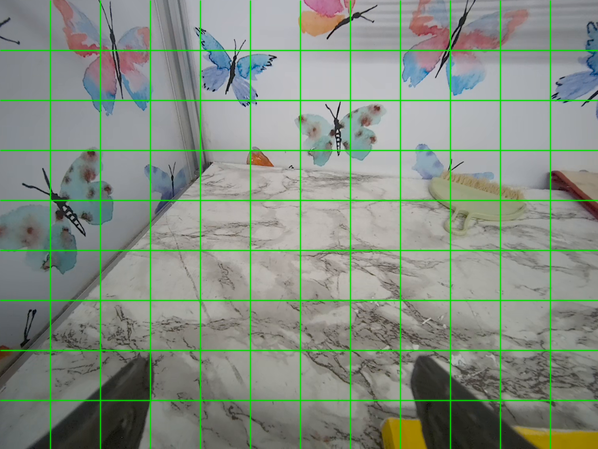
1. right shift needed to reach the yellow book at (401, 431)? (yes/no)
Yes.
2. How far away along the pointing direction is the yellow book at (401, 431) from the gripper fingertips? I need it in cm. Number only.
2.7
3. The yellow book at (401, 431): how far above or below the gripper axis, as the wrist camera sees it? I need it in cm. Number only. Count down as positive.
+9.8
